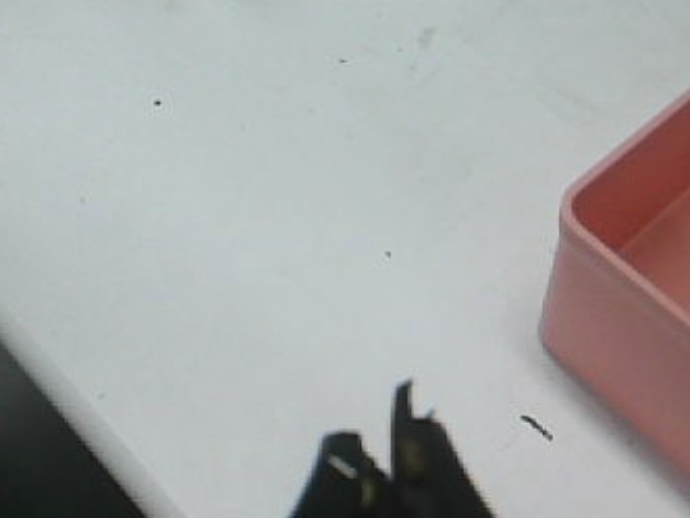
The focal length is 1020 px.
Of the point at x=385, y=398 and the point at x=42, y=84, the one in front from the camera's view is the point at x=385, y=398.
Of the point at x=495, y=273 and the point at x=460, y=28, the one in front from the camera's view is the point at x=495, y=273.
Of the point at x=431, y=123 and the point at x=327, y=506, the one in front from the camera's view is the point at x=327, y=506.
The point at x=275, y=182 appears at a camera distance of 19.0 inches.
